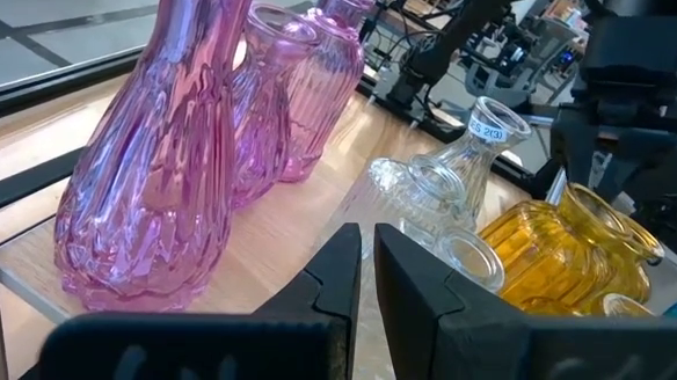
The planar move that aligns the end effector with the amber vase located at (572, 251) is 3.8 inches right and 1.4 inches down.
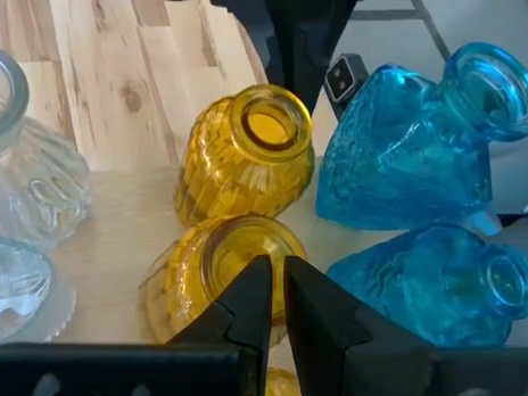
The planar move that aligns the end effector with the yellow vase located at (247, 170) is 0.4 inches left and 0.7 inches up.
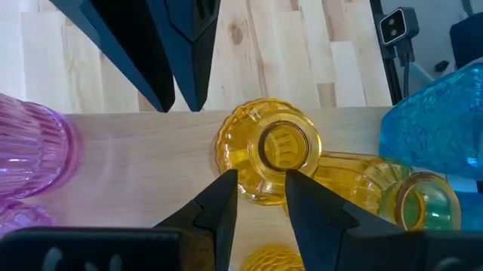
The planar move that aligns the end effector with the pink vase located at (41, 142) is 4.9 inches left and 0.2 inches up.
